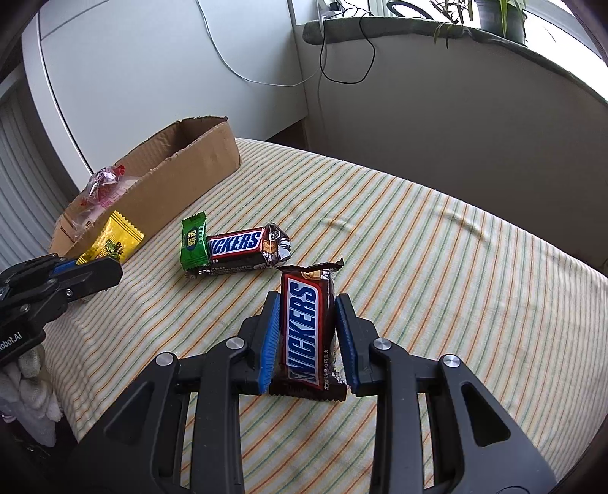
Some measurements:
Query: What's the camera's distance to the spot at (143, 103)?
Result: 12 inches
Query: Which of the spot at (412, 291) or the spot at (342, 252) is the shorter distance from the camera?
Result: The spot at (412, 291)
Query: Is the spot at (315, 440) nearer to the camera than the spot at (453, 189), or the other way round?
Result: The spot at (315, 440)
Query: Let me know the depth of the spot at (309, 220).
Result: 8 inches
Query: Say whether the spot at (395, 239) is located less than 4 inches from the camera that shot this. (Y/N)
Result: N
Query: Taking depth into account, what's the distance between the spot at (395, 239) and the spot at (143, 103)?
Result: 19 inches
